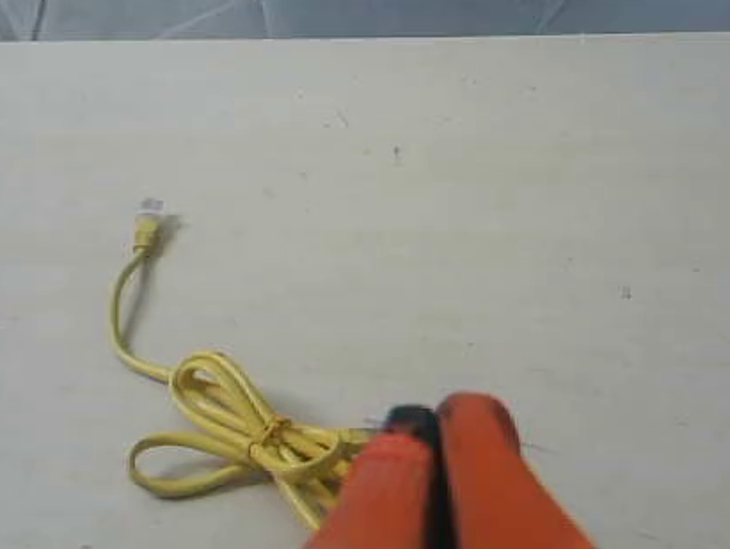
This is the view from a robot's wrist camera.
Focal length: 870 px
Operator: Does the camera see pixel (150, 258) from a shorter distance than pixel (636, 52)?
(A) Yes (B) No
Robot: A
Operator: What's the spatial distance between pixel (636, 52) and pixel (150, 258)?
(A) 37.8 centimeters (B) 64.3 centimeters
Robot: A
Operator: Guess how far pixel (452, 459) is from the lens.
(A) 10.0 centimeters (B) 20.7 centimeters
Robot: A
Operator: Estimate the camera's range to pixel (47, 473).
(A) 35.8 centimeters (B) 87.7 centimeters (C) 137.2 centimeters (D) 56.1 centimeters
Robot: A
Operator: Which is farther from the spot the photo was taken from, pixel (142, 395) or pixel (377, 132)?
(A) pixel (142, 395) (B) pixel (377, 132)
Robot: B
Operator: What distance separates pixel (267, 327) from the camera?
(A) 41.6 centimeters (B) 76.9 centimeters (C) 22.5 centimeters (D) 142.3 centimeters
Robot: A
